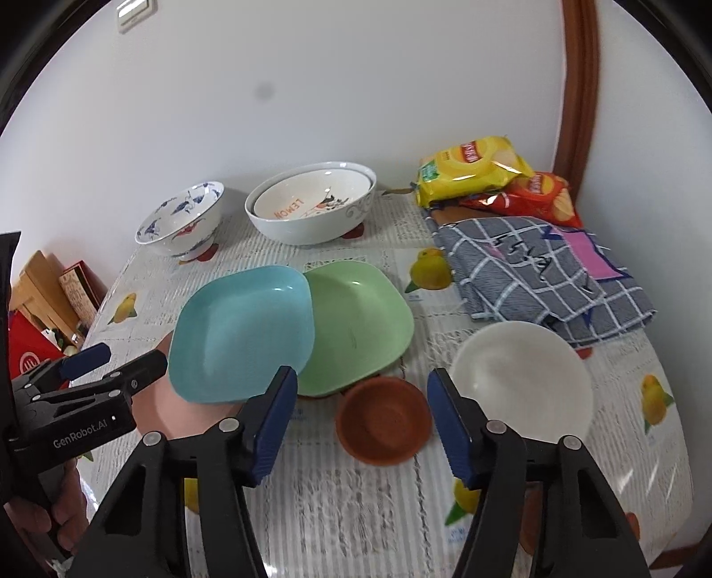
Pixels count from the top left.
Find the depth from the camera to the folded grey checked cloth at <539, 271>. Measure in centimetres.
The depth is 27.4 centimetres.
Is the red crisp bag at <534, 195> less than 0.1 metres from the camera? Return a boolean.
false
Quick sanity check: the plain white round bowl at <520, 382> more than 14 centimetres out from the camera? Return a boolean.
true
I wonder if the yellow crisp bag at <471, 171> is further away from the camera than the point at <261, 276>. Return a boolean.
true
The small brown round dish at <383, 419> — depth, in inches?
It's about 8.3 inches away.
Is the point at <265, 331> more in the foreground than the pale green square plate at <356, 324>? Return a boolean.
true
